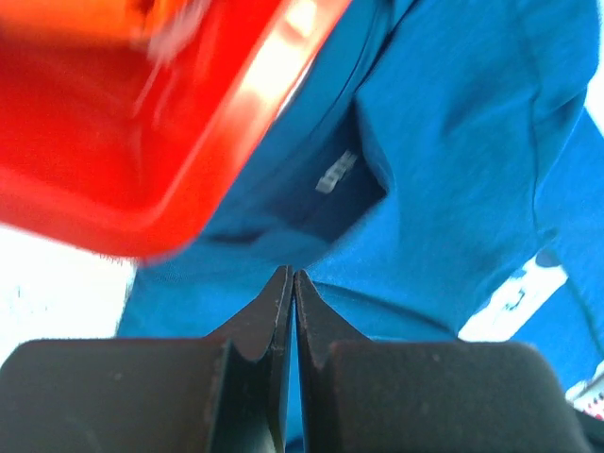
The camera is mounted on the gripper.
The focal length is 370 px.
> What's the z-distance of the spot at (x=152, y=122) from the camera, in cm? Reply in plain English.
The spot at (x=152, y=122) is at a depth of 12.8 centimetres.
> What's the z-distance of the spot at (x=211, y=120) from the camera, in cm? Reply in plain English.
The spot at (x=211, y=120) is at a depth of 8.8 centimetres.
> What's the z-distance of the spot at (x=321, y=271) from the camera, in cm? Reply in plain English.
The spot at (x=321, y=271) is at a depth of 21.8 centimetres.
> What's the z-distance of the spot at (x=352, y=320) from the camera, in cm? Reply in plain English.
The spot at (x=352, y=320) is at a depth of 24.9 centimetres.
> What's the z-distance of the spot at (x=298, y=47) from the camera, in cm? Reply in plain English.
The spot at (x=298, y=47) is at a depth of 8.7 centimetres.
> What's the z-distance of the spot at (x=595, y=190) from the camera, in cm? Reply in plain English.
The spot at (x=595, y=190) is at a depth of 28.0 centimetres.
